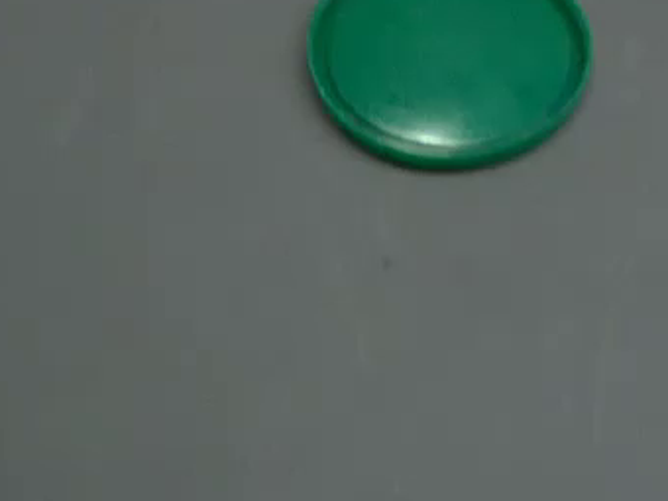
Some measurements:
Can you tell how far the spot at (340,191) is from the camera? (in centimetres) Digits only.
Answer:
35.8
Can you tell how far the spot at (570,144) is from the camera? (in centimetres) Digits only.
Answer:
36.1
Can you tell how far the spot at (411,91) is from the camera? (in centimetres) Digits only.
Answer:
37.1
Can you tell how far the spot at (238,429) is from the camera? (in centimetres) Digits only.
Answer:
31.9
